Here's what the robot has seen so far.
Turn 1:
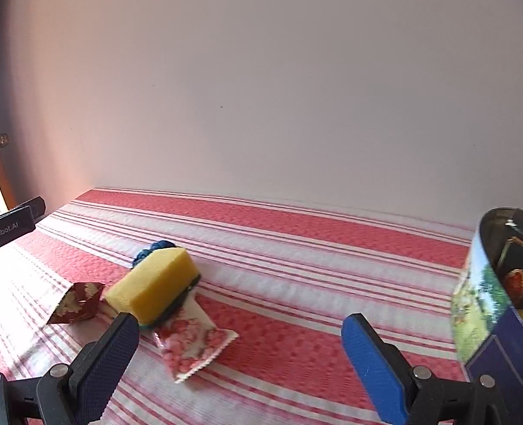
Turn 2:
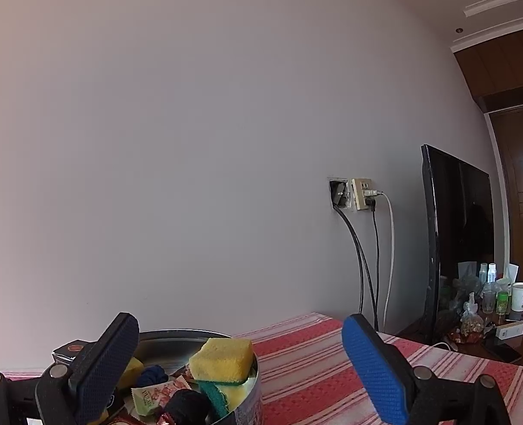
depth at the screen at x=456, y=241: 0.630 m
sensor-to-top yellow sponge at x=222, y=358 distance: 0.216 m
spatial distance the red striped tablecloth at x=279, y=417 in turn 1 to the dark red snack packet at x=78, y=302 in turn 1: 0.190 m
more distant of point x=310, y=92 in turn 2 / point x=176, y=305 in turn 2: point x=310, y=92 in turn 2
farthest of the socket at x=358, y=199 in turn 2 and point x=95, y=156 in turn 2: the socket at x=358, y=199 in turn 2
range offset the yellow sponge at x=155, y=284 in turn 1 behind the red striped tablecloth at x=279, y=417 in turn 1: 0.054 m
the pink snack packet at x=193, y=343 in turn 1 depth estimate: 0.165 m
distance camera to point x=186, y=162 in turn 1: 0.420 m
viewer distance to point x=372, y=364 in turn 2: 0.078 m
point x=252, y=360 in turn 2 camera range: 0.234 m
